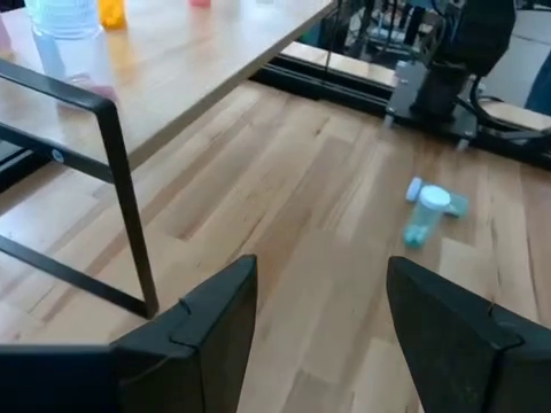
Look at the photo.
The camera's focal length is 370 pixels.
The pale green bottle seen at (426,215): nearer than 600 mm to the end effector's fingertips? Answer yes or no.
yes
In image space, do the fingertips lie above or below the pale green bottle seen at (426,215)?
below
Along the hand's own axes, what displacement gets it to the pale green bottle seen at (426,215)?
110 mm right, then 66 mm down, then 225 mm forward
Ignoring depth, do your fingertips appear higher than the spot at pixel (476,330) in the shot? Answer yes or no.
yes
